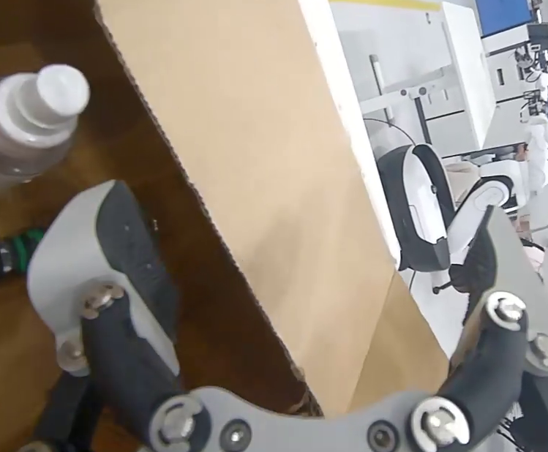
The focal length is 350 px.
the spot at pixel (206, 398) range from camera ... 0.068 m
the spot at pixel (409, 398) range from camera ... 0.062 m
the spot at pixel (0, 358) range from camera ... 0.205 m
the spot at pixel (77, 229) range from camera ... 0.090 m
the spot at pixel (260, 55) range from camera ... 0.146 m
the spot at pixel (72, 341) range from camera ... 0.088 m
